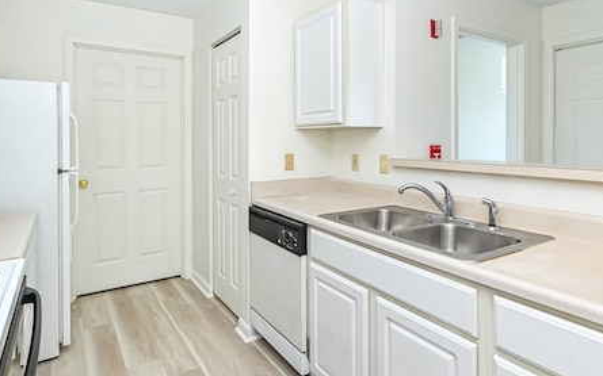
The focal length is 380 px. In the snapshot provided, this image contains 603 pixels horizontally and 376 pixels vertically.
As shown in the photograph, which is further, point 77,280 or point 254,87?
point 77,280

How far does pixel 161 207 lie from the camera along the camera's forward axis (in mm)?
3299

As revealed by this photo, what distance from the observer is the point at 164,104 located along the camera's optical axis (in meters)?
3.22

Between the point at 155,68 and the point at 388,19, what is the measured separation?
6.64 ft

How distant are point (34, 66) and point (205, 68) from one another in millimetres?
1215

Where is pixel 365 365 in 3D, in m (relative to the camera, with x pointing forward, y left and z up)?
(1.54, -0.25, -0.70)

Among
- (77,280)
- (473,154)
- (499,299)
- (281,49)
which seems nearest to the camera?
(499,299)

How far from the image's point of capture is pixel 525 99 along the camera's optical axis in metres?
2.99

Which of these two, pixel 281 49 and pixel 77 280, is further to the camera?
pixel 77 280

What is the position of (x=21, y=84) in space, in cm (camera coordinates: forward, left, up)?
(196, 153, 57)

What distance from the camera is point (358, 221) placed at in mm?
1978

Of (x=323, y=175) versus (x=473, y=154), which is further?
(x=473, y=154)

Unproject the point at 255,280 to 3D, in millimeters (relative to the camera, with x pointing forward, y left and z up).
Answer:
(2341, 291, -568)

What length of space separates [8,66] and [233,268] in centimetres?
213

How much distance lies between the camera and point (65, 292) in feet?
7.23

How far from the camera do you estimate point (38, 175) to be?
2041mm

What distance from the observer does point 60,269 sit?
2181 mm

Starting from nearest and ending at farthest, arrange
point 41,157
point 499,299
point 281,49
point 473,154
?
point 499,299 → point 41,157 → point 281,49 → point 473,154

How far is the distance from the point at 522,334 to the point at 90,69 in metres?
3.21

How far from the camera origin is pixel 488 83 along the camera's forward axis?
4.13m

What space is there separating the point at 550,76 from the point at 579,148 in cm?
62

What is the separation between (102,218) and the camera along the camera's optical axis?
3042mm

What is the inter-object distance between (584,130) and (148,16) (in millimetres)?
3608
